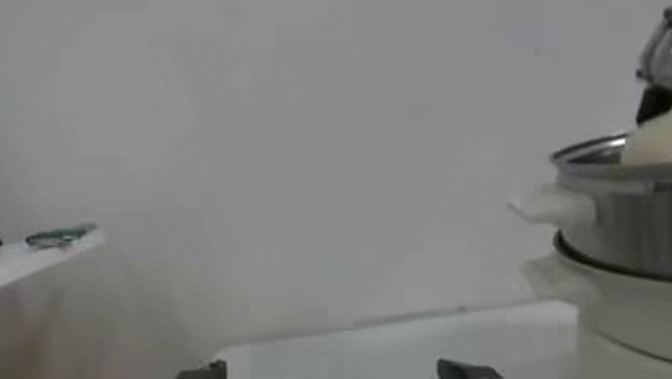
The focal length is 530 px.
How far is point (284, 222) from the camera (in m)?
0.734
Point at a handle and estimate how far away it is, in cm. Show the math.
Pixel: (555, 206)
Edge pixels: (511, 198), (595, 212)
Apparent size = sqrt((595 - 511)^2 + (212 - 198)^2) = 85 px
Actual size: about 6.5 cm
Depth = focal length * actual size / apparent size = 530 * 6.5 / 85 = 40.5 cm
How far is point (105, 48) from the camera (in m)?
0.713
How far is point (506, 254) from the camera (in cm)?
70.9
